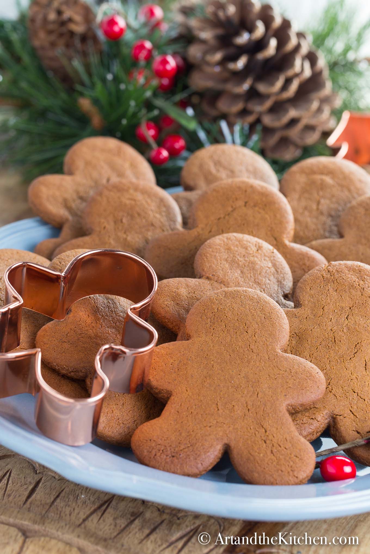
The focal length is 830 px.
The estimated width of the brown cookie @ (231, 393) is 2.7 in.
The longest visible dimension of the red ornament @ (337, 468) is 0.6 in.
The camera is separated from the brown cookie @ (231, 393) by 13.2 in.
